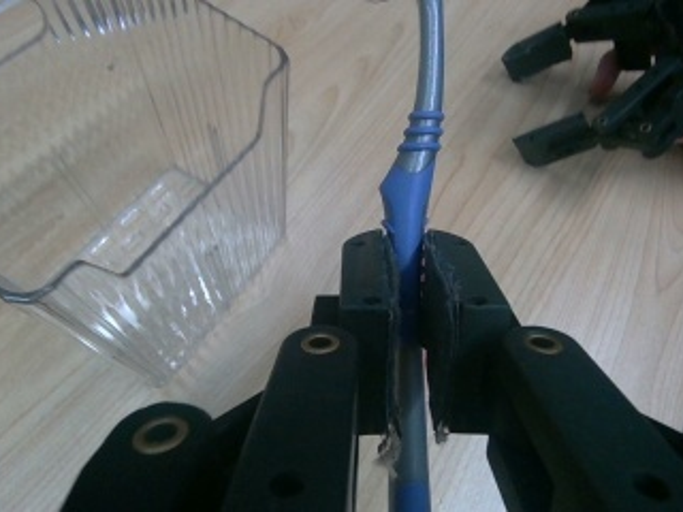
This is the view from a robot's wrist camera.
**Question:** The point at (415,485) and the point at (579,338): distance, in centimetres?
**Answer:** around 16.7 centimetres

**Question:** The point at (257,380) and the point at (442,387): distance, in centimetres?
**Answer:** around 14.0 centimetres

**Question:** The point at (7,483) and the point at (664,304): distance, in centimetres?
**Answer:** around 31.0 centimetres

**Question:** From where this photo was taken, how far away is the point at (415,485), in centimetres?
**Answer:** around 9.2 centimetres

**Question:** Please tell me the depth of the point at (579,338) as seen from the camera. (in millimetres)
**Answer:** around 223 millimetres

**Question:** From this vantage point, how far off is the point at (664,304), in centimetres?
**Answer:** around 23.5 centimetres

